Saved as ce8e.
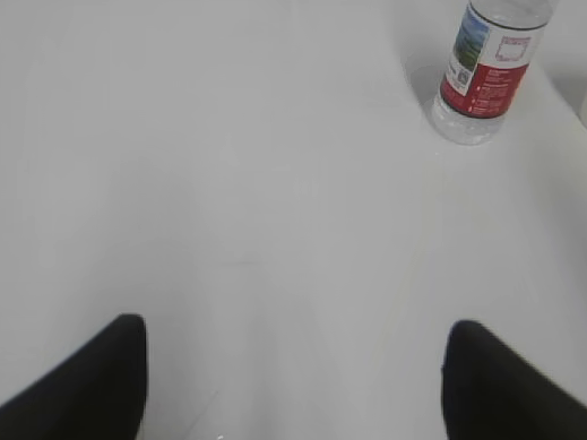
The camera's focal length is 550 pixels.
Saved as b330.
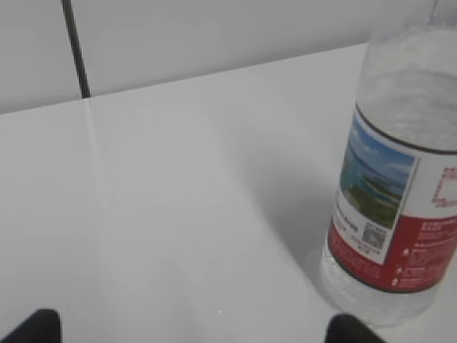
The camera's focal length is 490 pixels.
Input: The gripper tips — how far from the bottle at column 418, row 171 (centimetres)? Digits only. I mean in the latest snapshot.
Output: 12.7
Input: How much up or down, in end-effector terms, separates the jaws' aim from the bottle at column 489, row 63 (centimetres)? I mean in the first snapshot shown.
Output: up: 1.4
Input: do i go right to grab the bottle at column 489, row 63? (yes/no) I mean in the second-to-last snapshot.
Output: Yes
